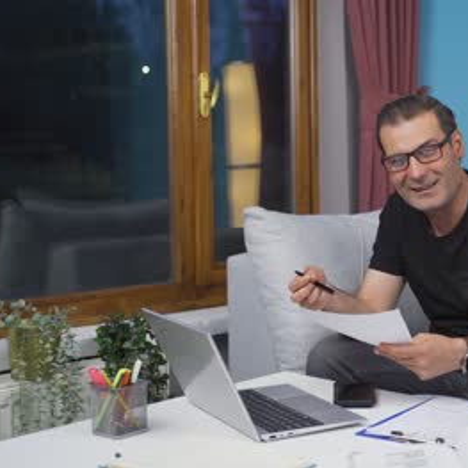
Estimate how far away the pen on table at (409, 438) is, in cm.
139.6
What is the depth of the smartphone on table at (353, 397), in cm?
163.7
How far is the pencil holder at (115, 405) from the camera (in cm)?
146.1
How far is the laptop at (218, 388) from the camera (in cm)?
151.4
